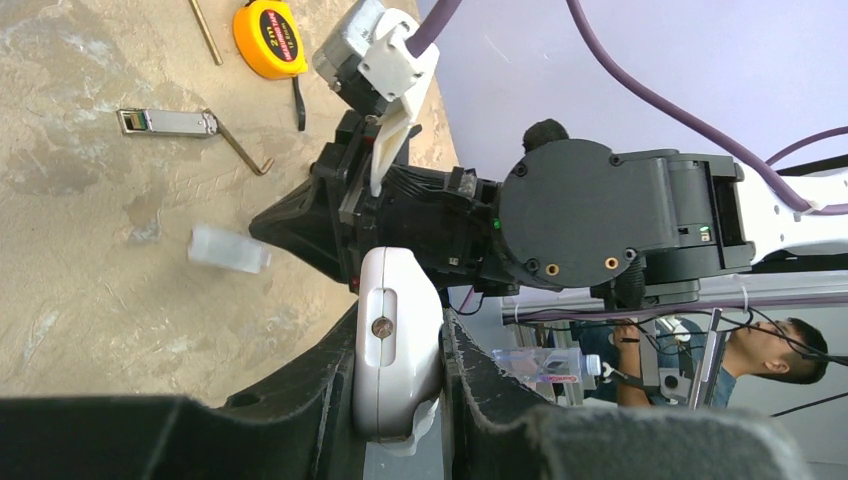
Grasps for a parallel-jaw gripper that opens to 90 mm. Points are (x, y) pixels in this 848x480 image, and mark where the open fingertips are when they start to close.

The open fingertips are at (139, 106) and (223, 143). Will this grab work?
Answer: No

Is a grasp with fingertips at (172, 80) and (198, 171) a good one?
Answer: Yes

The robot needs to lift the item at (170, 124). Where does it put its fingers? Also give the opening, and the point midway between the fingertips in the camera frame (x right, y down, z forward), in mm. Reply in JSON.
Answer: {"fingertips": [[171, 96], [186, 154]], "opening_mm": 37, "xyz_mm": [-158, -74, 268]}

